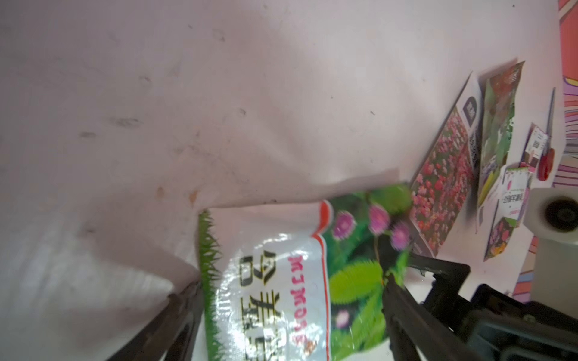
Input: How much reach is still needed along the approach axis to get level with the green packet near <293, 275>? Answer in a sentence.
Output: In the gripper's forward direction, the gap from the tips to the green packet near <293, 275> measures 0.5 in.
